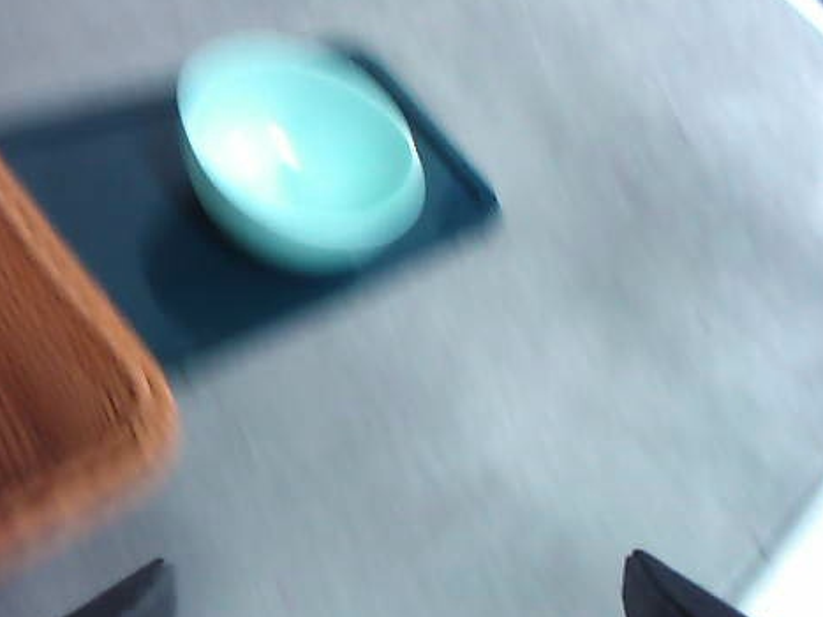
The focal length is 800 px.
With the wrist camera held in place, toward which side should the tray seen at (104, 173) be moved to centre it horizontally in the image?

Right

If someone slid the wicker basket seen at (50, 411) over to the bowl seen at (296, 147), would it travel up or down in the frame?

Up

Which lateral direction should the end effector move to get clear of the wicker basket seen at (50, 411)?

Right

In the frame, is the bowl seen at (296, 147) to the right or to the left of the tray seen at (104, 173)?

Right

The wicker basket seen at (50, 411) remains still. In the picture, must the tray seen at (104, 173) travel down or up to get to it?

Down

